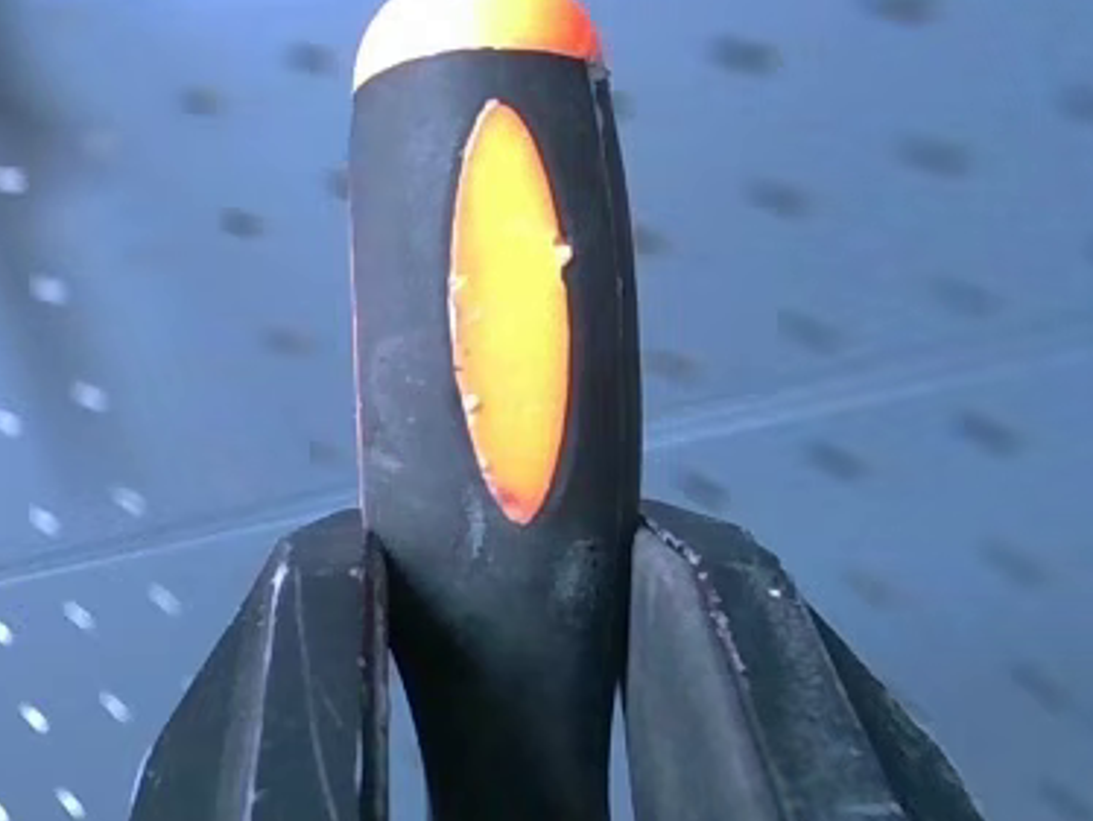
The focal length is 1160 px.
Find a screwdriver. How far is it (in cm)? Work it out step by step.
Pixel: (492, 413)
Opposite edges: (360, 504), (638, 494)
Size in the image = sqrt((638 - 360)**2 + (504 - 494)**2) = 278 px
Actual size ~ 2.2 cm
Distance = focal length * actual size / size in the image = 1160 * 2.2 / 278 = 9.2 cm
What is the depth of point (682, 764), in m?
0.079
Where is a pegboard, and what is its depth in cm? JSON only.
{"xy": [989, 179], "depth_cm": 19.5}
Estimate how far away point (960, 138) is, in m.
0.194
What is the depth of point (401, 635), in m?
0.094
